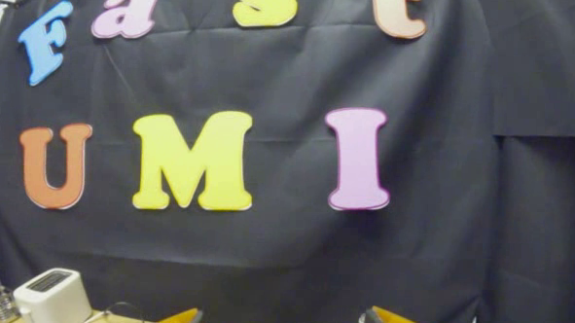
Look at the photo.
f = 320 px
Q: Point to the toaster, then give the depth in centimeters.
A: (53, 301), 54.2 cm
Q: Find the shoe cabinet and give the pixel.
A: This photo doesn't show any shoe cabinet.
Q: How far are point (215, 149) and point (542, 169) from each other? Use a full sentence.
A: distance from point (215, 149) to point (542, 169) is roughly 87.4 cm
